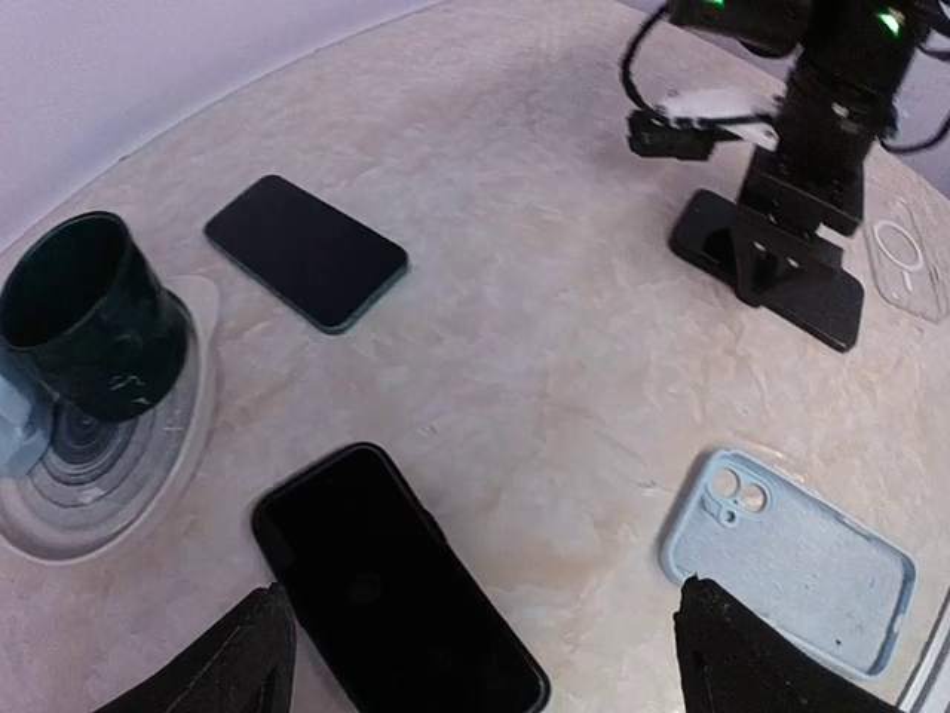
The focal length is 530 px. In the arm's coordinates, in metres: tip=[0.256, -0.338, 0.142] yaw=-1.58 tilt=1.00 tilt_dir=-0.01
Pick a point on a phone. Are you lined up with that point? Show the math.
Phone: at (397, 617)
Spot straight below the gripper: (481, 632)
Offset right in the image ≈ -0.036 m
Offset up in the image ≈ 0.007 m
Image right, in the arm's axes = (cos(yaw), sin(yaw)) = (cos(-1.58), sin(-1.58)) = (-0.009, -1.000)
Image up, in the arm's axes = (-sin(yaw), cos(yaw)) = (1.000, -0.009)
Move = offset right × image right + offset up × image up = -0.036 × (-0.009, -1.000) + 0.007 × (1.000, -0.009) = (0.007, 0.036) m
Goal = tip + move = (0.256, -0.338) + (0.007, 0.036) = (0.263, -0.302) m
Distance to move = √(0.007² + 0.036²) = 0.037 m
Lined up (within 0.02 m)? 0.037 ≥ 0.02, so no
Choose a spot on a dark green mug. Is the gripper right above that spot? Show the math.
Dark green mug: at (91, 323)
Spot straight below the gripper: (481, 632)
Offset right in the image ≈ -0.172 m
Offset up in the image ≈ 0.108 m
Image right, in the arm's axes = (cos(yaw), sin(yaw)) = (cos(-1.58), sin(-1.58)) = (-0.009, -1.000)
Image up, in the arm's axes = (-sin(yaw), cos(yaw)) = (1.000, -0.009)
Move = offset right × image right + offset up × image up = -0.172 × (-0.009, -1.000) + 0.108 × (1.000, -0.009) = (0.110, 0.171) m
Goal = tip + move = (0.256, -0.338) + (0.110, 0.171) = (0.366, -0.167) m
Distance to move = √(0.110² + 0.171²) = 0.203 m
Lined up (within 0.02 m)? 0.203 ≥ 0.02, so no
